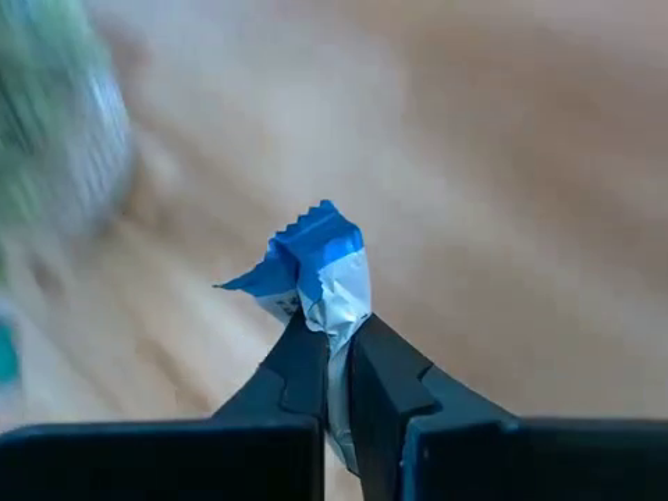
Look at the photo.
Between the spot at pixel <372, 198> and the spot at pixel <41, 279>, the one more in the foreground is the spot at pixel <372, 198>.
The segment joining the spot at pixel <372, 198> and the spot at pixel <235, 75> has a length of 3.5 in.
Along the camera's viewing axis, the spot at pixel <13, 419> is 10.8 in out.
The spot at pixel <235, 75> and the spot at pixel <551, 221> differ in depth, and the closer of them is the spot at pixel <551, 221>.
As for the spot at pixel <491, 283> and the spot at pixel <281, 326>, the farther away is the spot at pixel <281, 326>.
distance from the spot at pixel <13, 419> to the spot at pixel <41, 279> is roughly 3.8 in
